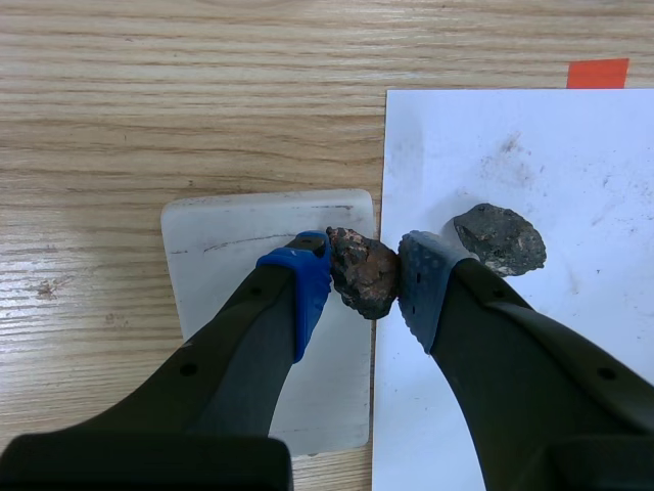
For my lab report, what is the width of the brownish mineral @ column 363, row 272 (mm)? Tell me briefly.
The span of the brownish mineral @ column 363, row 272 from edge to edge is 22 mm.
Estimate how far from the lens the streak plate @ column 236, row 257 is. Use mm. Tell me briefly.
The streak plate @ column 236, row 257 is at a depth of 118 mm.
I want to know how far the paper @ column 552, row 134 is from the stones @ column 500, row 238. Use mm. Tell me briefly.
Going straight from the paper @ column 552, row 134 to the stones @ column 500, row 238 covers 41 mm.
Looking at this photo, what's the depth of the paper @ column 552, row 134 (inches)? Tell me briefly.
The camera is separated from the paper @ column 552, row 134 by 5.2 in.
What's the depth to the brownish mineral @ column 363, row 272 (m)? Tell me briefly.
The camera sees the brownish mineral @ column 363, row 272 at a depth of 0.128 m.
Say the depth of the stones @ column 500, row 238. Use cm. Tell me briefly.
From where the picture was taken, the stones @ column 500, row 238 is about 12.3 cm away.
